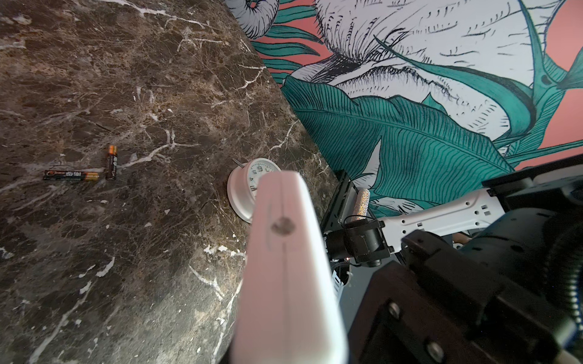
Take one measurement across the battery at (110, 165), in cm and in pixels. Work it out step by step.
Actual size ~ 4.4 cm
Endpoints: (110, 180), (112, 145)
Apparent size = sqrt((112 - 110)**2 + (180 - 145)**2) = 35 px
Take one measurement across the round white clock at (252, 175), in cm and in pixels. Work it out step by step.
Actual size ~ 10.4 cm
Endpoints: (233, 209), (263, 158)
Apparent size = sqrt((263 - 233)**2 + (209 - 158)**2) = 59 px
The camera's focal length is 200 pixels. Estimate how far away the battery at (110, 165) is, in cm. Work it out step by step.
Distance = focal length * actual size / apparent size = 200 * 4.4 / 35 = 25.1 cm
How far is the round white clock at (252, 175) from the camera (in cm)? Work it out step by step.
Distance = focal length * actual size / apparent size = 200 * 10.4 / 59 = 35.3 cm
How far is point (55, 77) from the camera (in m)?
0.26
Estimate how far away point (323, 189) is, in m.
0.61
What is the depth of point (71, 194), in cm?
23.0
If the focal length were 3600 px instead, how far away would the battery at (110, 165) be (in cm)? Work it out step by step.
Distance = focal length * actual size / apparent size = 3600 * 4.4 / 35 = 452.6 cm
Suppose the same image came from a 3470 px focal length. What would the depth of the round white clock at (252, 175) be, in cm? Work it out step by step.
Distance = focal length * actual size / apparent size = 3470 * 10.4 / 59 = 611.7 cm
